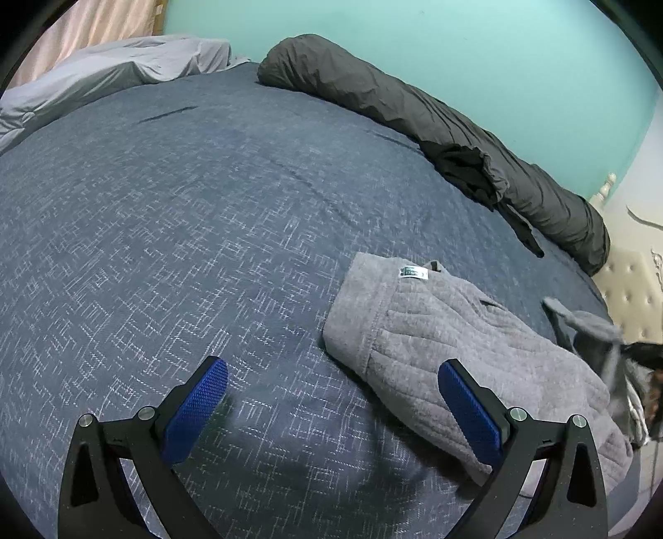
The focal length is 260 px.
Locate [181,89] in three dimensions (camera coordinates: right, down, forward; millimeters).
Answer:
(-418, -528, 457)

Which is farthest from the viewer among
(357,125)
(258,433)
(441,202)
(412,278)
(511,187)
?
(511,187)

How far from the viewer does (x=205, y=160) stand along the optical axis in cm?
27.8

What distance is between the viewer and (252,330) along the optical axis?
176 millimetres

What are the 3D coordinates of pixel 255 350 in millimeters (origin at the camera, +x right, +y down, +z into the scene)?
(-55, 48, 168)

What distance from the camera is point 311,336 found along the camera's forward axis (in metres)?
0.195

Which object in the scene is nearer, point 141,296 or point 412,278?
point 141,296

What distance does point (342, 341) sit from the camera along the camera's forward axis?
0.177m

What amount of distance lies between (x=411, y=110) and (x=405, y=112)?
2.6 cm

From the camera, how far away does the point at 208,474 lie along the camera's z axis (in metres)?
0.103

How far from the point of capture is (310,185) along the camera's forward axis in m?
0.321

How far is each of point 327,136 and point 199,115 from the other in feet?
0.887

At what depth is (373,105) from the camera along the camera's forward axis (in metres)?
0.681

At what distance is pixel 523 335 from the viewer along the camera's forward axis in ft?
0.679

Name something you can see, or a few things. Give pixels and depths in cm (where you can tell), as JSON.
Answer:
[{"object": "small white label", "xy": [412, 273], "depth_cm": 20.1}, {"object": "pinkish curtain", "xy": [95, 25]}, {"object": "turquoise wall", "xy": [456, 49]}]

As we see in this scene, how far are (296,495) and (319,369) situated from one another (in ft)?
0.309

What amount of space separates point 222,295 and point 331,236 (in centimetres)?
13.5

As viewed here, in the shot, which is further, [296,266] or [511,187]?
[511,187]
